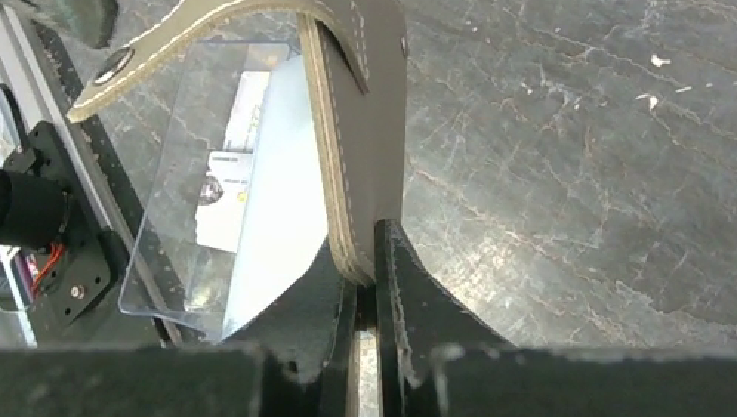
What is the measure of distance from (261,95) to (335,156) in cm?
39.3

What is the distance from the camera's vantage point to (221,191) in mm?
478

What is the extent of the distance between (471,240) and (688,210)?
0.123 m

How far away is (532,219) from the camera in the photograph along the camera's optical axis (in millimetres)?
380

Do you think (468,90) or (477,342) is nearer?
(477,342)

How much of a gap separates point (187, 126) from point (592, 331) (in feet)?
1.158

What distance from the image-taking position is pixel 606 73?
0.374m

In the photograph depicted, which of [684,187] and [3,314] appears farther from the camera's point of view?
[3,314]

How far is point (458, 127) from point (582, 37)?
0.095 meters

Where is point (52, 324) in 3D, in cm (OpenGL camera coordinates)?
(-26.8, -9.8, -55.2)

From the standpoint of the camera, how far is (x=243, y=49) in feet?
1.694

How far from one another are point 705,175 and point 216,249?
1.101 ft

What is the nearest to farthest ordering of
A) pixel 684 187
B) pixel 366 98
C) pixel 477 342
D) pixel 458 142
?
pixel 477 342 → pixel 366 98 → pixel 684 187 → pixel 458 142

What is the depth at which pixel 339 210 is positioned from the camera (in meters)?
0.113

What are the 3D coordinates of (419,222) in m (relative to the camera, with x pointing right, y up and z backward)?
(0.033, -0.008, -0.414)

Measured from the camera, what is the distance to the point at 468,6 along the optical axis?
0.425m

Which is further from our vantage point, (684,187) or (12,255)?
(12,255)

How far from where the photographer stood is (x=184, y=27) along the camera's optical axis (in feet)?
0.363

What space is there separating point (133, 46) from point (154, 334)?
0.415m

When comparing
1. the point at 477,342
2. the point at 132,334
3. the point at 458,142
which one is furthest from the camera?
the point at 132,334

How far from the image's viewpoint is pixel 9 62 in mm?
670

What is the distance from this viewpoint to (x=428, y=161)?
0.419m

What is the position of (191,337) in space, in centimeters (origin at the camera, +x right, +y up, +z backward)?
(-13.2, -9.6, -48.7)
